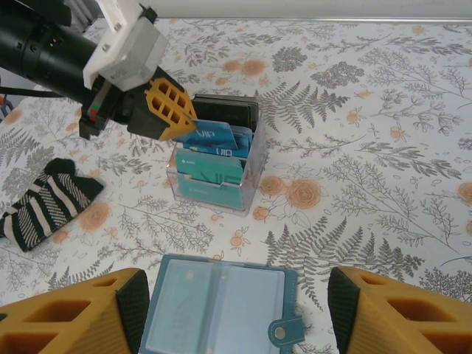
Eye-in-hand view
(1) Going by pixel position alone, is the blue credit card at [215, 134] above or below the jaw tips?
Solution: Above
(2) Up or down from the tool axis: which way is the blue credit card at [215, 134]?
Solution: Down
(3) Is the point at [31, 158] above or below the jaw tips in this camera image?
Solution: Above
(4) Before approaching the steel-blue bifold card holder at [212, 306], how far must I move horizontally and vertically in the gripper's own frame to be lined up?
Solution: 2.7 centimeters left, 18.4 centimeters down
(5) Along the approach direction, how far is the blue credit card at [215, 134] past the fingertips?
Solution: 25.2 centimeters
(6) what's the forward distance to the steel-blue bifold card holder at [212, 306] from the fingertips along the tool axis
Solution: 14.3 centimeters
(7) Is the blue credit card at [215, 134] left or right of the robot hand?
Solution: Left
